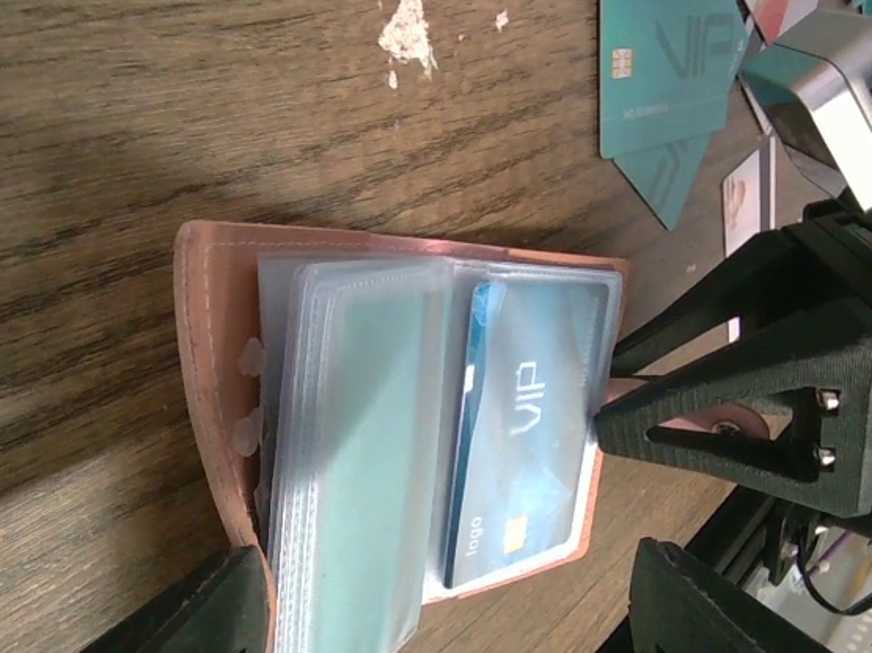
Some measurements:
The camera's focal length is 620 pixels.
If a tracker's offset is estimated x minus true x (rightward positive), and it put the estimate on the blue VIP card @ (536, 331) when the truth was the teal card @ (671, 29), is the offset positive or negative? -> negative
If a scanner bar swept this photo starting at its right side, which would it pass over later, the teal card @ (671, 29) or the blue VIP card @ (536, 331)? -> the blue VIP card
